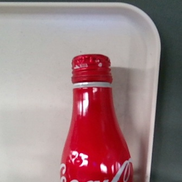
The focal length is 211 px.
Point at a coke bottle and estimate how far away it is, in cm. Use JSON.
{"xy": [99, 169], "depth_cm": 13.3}
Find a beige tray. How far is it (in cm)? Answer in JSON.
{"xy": [0, 98], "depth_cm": 19.6}
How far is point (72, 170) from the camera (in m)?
0.14
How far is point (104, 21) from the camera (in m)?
0.18
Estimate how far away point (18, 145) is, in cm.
19.6
